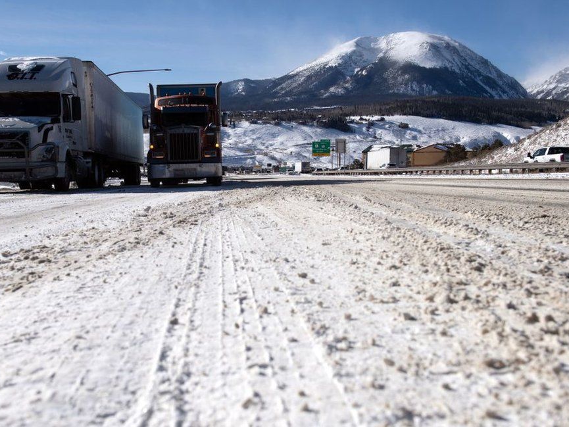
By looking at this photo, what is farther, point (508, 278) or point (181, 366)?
point (508, 278)

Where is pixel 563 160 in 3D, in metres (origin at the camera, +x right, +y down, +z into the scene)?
(17.34, -3.27, 29.39)

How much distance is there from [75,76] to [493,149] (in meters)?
51.6

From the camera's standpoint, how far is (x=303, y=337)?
1786 mm

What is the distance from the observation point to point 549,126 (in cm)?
4783

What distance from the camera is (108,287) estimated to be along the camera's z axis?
2552 mm

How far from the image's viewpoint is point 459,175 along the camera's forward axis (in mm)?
30069

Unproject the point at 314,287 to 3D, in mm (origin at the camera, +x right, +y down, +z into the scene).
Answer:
(157, 397, 2493)

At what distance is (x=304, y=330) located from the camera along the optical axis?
6.10 ft

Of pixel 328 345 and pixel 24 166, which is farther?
pixel 24 166

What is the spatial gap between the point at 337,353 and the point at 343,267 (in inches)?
53.2

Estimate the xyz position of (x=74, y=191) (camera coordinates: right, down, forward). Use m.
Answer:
(-6.97, -0.74, 15.32)

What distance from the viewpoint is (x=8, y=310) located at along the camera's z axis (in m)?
2.17

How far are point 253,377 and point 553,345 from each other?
1027 millimetres

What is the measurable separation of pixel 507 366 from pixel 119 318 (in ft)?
5.04

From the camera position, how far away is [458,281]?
2.48 metres

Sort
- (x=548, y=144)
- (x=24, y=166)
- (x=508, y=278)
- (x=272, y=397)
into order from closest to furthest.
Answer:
(x=272, y=397) < (x=508, y=278) < (x=24, y=166) < (x=548, y=144)

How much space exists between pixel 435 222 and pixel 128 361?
157 inches

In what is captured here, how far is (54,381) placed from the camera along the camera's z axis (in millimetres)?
1456

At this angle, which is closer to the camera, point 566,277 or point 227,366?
point 227,366

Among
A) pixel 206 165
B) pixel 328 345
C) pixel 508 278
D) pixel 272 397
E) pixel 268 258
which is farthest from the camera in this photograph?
pixel 206 165

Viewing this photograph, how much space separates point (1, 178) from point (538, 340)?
15714mm

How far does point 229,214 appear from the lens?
659cm
